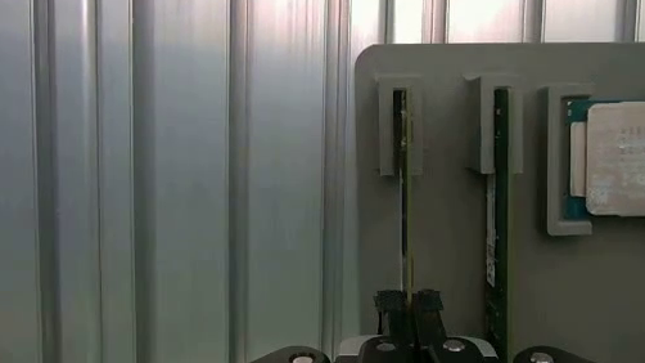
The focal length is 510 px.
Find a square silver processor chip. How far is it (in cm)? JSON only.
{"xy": [637, 153], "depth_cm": 19.1}
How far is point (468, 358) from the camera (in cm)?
10.2
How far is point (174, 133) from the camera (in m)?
0.208
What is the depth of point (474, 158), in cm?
19.2
